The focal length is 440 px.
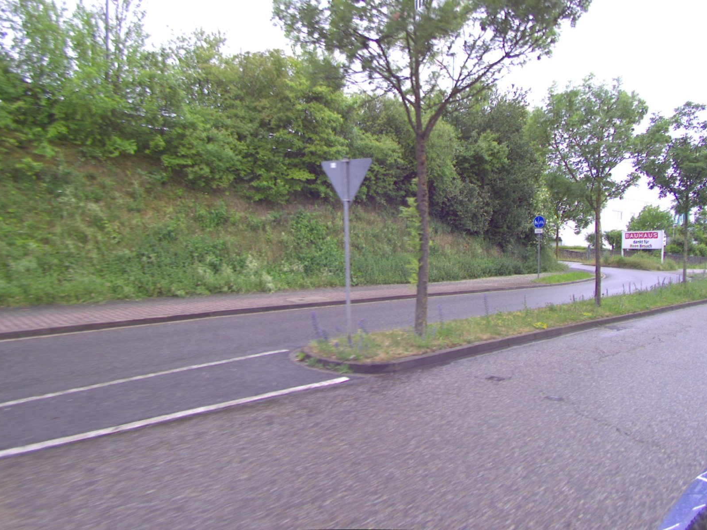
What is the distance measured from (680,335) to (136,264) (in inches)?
517

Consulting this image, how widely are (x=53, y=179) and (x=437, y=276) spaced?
14.5 m

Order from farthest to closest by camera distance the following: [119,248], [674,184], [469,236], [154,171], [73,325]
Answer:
1. [469,236]
2. [674,184]
3. [154,171]
4. [119,248]
5. [73,325]

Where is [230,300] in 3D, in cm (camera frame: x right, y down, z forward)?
(-316, 88, 1131)

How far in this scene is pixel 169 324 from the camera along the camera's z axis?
28.0ft

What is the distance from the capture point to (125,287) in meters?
11.3

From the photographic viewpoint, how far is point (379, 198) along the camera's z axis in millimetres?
20409

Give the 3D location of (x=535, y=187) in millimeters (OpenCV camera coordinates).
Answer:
(10765, -4424, 25794)

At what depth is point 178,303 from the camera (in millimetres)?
10752

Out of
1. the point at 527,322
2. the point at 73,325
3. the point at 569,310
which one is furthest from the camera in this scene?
the point at 569,310

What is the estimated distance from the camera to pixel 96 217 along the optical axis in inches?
478

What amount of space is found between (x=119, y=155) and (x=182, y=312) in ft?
23.1

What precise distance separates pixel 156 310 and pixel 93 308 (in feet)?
4.73

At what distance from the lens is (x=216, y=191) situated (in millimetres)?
15556

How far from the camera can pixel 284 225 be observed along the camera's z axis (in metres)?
16.6

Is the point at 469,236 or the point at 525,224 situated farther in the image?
the point at 525,224

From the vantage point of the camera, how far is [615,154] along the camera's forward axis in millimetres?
11838

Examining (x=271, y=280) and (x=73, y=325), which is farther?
(x=271, y=280)

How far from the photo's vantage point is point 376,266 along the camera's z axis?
17.9m

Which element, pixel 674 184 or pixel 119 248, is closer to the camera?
pixel 119 248

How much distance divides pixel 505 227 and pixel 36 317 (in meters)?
23.1

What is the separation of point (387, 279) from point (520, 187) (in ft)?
42.1

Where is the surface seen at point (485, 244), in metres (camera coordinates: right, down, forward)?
(7.71, -1.19, 25.52)
